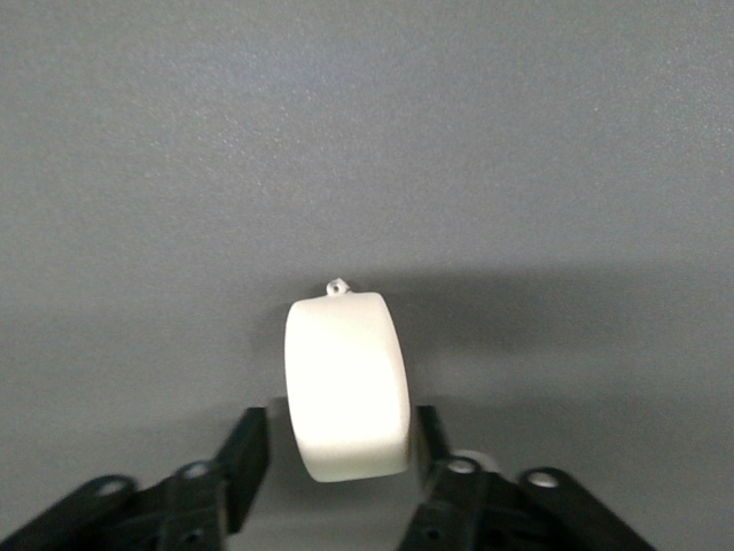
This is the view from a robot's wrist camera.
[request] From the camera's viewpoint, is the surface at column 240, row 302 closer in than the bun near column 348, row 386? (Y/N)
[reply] N
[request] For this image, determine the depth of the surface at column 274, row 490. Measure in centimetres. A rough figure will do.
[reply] about 18 centimetres
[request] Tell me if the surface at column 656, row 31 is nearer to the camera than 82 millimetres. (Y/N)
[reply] N
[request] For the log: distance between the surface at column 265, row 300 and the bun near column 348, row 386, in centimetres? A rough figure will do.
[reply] about 5 centimetres
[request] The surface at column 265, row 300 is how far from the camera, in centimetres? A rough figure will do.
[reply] about 16 centimetres
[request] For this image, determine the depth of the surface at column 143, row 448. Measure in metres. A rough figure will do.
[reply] about 0.17 metres
